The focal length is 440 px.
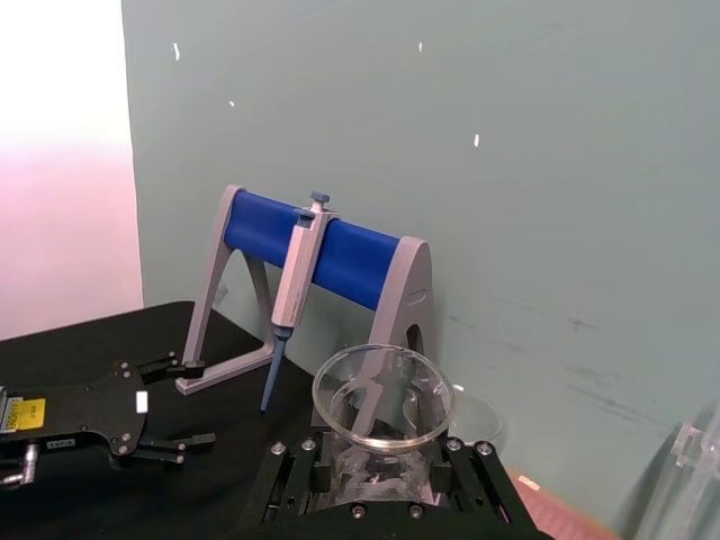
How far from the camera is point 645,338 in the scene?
0.35m

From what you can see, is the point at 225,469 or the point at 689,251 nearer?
the point at 689,251

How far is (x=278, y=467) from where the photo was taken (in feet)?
0.43

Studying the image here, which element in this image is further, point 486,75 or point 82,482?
point 82,482

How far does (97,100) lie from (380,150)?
2.384 feet

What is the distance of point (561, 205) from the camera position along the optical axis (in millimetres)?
376

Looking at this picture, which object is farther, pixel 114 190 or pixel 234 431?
pixel 114 190

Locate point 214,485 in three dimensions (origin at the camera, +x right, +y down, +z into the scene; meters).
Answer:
(-0.145, 0.219, 0.448)

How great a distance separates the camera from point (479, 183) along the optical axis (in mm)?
424

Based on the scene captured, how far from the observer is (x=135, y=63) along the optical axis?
0.89 metres

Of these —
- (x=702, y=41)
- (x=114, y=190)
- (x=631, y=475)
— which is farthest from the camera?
(x=114, y=190)

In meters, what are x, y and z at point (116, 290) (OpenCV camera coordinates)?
(-0.578, 0.049, 1.057)

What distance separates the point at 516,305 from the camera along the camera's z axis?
421 millimetres

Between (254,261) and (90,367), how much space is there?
27.6 centimetres

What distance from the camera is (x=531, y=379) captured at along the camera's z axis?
0.42 meters

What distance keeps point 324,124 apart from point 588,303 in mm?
365

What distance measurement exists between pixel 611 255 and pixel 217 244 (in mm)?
428

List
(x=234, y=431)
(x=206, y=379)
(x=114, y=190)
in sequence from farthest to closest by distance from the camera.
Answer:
1. (x=114, y=190)
2. (x=206, y=379)
3. (x=234, y=431)

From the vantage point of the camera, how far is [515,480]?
0.42 m

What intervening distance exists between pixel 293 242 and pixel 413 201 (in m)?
0.14

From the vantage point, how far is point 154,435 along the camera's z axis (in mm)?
507

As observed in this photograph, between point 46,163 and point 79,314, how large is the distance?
0.34m

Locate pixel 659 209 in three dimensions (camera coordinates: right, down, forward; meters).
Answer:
(0.226, -0.045, 0.328)
